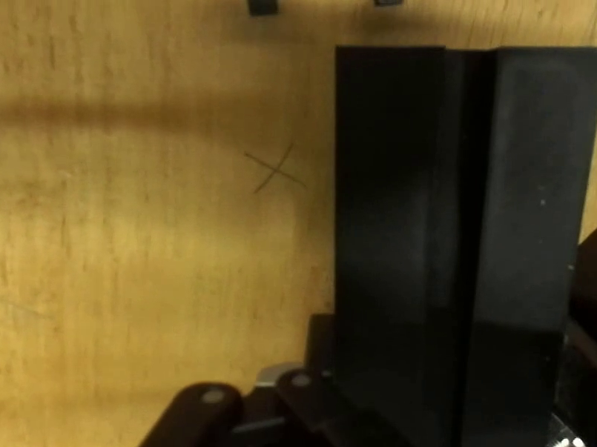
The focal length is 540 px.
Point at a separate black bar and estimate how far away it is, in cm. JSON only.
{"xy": [548, 86], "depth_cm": 12.6}
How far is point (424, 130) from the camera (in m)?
0.129
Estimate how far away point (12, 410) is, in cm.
17.1
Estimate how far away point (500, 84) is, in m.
0.126
